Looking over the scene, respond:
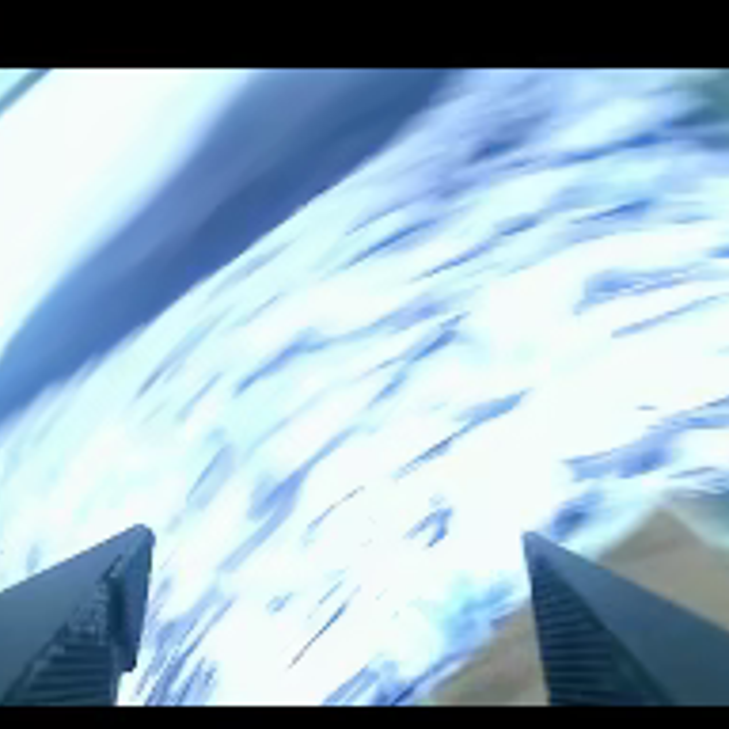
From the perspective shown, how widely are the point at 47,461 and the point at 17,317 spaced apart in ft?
0.459

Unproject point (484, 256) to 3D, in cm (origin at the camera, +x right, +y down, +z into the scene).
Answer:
(8.3, -7.5, 61.9)

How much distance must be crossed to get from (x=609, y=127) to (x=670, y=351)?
181 mm

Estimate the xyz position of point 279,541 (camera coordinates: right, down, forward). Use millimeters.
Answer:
(-57, 119, 578)

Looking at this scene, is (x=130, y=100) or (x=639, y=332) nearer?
(x=639, y=332)

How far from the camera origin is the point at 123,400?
2.184 ft

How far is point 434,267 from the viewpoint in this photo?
0.628m

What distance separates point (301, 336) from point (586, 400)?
20.8cm

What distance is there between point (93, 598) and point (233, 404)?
0.519 metres

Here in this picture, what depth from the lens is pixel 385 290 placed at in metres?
0.633

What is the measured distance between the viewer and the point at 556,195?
0.621m

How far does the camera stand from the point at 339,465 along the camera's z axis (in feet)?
1.947

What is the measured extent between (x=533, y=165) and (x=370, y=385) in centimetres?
19.5

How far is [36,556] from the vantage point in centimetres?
62.9

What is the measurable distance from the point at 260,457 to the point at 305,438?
36 mm

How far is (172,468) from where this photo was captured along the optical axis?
634 mm

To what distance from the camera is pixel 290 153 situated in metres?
0.708

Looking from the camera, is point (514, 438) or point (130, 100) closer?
point (514, 438)

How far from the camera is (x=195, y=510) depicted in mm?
614

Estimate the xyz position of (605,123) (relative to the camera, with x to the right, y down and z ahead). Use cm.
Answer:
(16.7, -16.7, 63.5)
